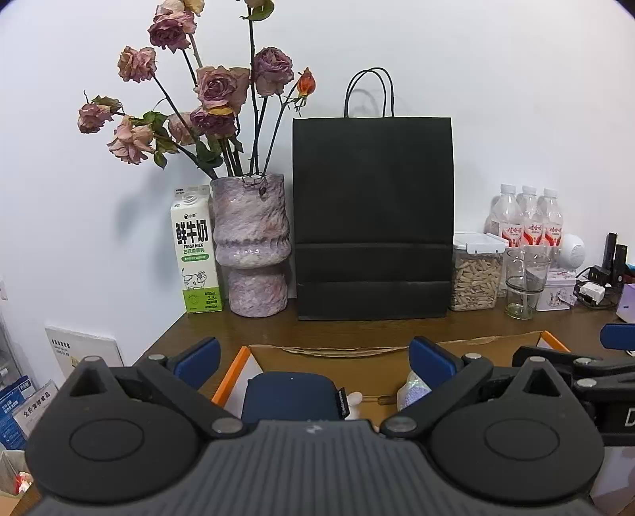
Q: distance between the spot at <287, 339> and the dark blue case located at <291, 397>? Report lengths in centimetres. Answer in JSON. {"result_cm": 25.6}
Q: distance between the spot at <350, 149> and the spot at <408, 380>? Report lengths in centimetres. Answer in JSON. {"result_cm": 34.4}
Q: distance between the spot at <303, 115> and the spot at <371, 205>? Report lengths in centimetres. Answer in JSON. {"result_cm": 23.2}
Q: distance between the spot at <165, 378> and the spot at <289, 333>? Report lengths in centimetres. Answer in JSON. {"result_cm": 39.7}
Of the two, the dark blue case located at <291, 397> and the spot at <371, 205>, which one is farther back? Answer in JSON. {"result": "spot at <371, 205>"}
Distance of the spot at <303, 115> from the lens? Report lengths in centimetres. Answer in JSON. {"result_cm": 51.8}
